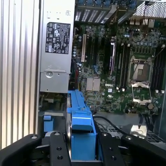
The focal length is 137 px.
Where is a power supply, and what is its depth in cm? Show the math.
Pixel: (55, 52)
Edges: (39, 44), (71, 46)
Apparent size = √((71 - 39)² + (46 - 44)²) = 32 px
True size ≈ 6.9 cm
Distance = focal length · true size / apparent size = 137 · 6.9 / 32 = 29.5 cm
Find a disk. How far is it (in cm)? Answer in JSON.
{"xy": [79, 118], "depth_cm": 12.5}
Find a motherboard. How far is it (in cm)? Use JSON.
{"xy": [116, 76], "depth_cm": 45.2}
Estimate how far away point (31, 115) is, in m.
0.481
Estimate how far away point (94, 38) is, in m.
0.437
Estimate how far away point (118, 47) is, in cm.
43.9
